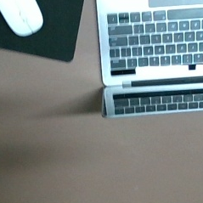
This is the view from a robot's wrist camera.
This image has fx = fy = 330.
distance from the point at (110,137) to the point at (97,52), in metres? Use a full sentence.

From the point at (110,137) to the point at (97,52) it is 0.153m.

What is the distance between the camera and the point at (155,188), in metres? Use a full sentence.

The camera is separated from the point at (155,188) by 0.620m.

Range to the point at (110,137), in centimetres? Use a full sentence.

Measured from the camera, the point at (110,137) is 59.7cm away.

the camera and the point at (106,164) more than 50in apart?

No.

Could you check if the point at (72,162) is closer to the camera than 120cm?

Yes.

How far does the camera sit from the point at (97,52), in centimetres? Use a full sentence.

The camera is separated from the point at (97,52) by 56.4cm.

